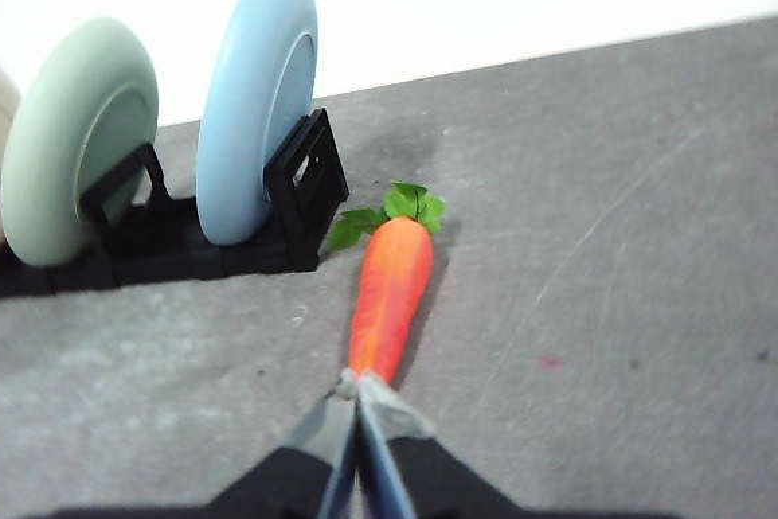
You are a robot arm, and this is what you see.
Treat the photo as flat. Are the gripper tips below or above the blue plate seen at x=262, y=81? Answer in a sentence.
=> In the photo, the gripper tips are below the blue plate seen at x=262, y=81.
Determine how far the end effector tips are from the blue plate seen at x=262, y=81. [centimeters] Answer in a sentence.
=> The Euclidean distance from the gripper fingertips to the blue plate seen at x=262, y=81 is 25.9 centimeters.
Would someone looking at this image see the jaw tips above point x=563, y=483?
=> Yes.
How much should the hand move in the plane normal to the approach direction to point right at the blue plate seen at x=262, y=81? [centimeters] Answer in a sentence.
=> The sideways and vertical offset from the gripper's axis to the blue plate seen at x=262, y=81 is 5.4 centimeters left and 5.0 centimeters up.
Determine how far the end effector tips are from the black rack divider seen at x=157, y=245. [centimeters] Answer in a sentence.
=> The Euclidean distance from the gripper fingertips to the black rack divider seen at x=157, y=245 is 40.0 centimeters.
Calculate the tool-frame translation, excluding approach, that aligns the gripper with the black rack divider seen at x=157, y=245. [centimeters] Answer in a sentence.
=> The alignment correction needed for the black rack divider seen at x=157, y=245 in gripper coordinates is 16.3 centimeters left and 8.5 centimeters down.
